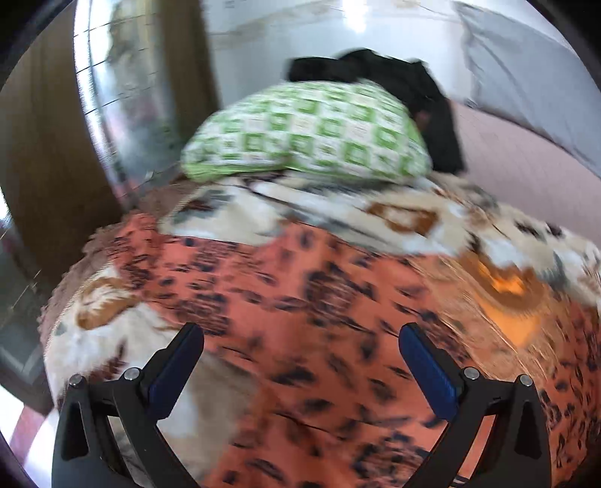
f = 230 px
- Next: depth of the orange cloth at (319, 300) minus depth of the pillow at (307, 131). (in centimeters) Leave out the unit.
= -17.6
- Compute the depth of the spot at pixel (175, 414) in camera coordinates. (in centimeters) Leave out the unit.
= 12.8
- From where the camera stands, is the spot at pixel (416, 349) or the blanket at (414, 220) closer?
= spot at pixel (416, 349)
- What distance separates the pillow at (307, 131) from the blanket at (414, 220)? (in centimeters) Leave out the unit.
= 23.2
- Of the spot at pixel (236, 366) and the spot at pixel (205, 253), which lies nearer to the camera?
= spot at pixel (236, 366)
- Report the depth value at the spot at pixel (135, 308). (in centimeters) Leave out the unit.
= 20.8
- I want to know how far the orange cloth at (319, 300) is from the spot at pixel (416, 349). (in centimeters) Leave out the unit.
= 10.1
